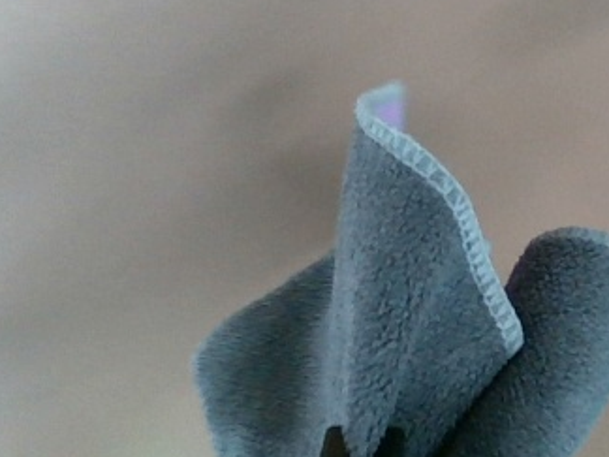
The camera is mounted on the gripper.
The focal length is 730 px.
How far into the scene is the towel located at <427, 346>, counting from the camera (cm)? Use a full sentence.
Relative to the camera, the towel located at <427, 346> sits at a depth of 15.2 cm.
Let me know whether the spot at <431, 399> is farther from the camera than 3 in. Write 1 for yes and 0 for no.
1
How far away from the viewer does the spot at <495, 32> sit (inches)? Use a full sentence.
The spot at <495, 32> appears at a camera distance of 15.1 in.
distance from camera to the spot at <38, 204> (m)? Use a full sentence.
The estimated depth of the spot at <38, 204> from the camera is 0.482 m.
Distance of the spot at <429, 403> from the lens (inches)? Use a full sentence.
The range from the camera to the spot at <429, 403> is 6.0 in.
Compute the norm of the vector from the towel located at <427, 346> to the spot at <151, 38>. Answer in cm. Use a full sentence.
A straight line from the towel located at <427, 346> to the spot at <151, 38> would be 30.6 cm long.
